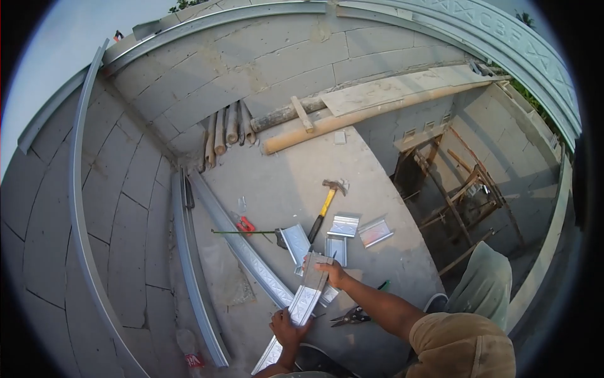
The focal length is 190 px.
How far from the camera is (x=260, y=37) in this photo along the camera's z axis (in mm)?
782

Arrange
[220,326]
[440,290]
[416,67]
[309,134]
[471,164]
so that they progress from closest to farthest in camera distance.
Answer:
[440,290], [220,326], [309,134], [416,67], [471,164]

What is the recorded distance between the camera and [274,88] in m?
1.042

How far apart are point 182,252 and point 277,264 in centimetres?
46.0

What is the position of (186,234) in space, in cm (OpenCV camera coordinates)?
(-51.2, 24.3, 80.0)

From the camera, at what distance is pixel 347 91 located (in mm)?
966

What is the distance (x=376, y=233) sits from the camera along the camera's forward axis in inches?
24.68

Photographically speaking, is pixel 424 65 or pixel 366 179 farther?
pixel 424 65

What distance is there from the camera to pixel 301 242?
0.666 metres

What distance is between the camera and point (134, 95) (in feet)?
2.379

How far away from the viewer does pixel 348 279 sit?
467 millimetres

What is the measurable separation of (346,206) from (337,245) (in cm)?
15.7

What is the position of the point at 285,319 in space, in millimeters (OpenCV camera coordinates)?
(-24, 421, 491)

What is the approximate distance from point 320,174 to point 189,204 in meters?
0.711

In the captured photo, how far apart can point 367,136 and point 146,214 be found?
1741 mm

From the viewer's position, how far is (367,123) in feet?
4.906

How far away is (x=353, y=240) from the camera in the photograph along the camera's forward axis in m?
0.645

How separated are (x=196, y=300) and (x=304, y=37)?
4.621 feet

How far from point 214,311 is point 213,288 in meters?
0.122

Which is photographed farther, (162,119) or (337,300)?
(162,119)

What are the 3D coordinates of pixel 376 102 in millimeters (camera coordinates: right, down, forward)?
(426, -412, 860)

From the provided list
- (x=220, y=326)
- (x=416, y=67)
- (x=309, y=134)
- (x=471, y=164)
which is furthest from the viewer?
(x=471, y=164)

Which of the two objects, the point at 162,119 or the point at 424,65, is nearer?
the point at 162,119
